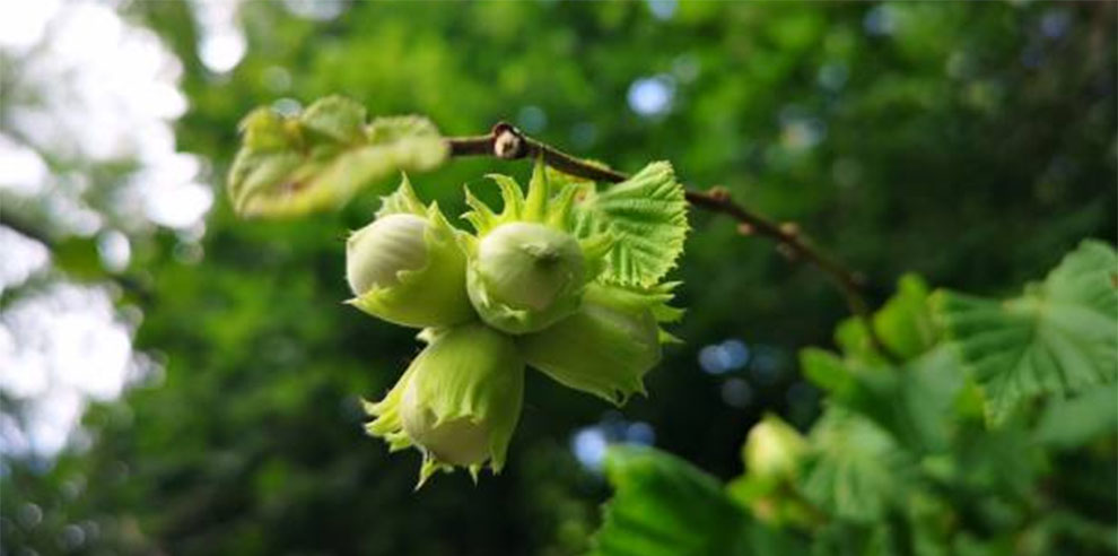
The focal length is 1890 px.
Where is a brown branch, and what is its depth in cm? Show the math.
Pixel: (705, 200)
Edge pixels: (447, 139), (898, 359)
Span in pixels = √((898 − 447)² + (359 − 139)²) = 502 px
Actual span ≈ 8.6 cm
Depth = focal length × actual span ÷ span in pixels = 1890 × 8.6 ÷ 502 = 32.4 cm
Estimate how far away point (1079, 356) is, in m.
0.339
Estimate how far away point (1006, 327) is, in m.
0.357
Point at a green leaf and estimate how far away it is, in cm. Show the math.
Pixel: (323, 157)
Edge pixels: (228, 177), (438, 135)
Span in pixels = √((438 − 228)² + (177 − 135)²) = 214 px
Actual span ≈ 2.8 cm
Depth = focal length × actual span ÷ span in pixels = 1890 × 2.8 ÷ 214 = 24.7 cm
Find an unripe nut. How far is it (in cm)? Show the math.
Pixel: (526, 276)
Edge pixels: (472, 301), (582, 252)
Span in pixels = √((582 − 472)² + (301 − 252)²) = 120 px
Actual span ≈ 1.6 cm
Depth = focal length × actual span ÷ span in pixels = 1890 × 1.6 ÷ 120 = 25.2 cm
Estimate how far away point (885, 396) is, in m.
0.438
